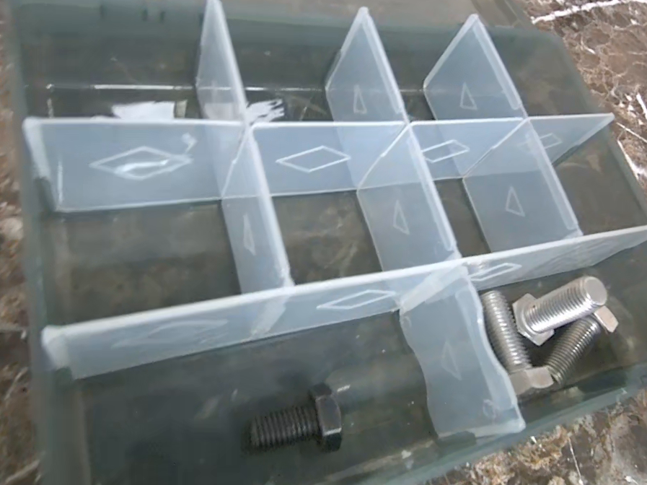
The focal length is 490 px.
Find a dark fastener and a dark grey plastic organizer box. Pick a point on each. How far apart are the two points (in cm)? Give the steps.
Dark fastener: pixel (311, 421), depth ≈ 19.6 cm
Dark grey plastic organizer box: pixel (301, 162), depth ≈ 21.5 cm
Difference across the image ≈ 10.0 cm
Depth difference = 21.5 - 19.6 = 1.9 cm
Distance = sqrt(difference across the image^2 + depth difference^2) = sqrt(10.0^2 + 1.9^2) = 10.2 cm
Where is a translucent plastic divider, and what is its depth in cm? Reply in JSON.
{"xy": [469, 90], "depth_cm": 27.0}
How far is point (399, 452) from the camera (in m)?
0.21
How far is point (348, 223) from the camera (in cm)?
25.0
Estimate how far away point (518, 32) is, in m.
0.29
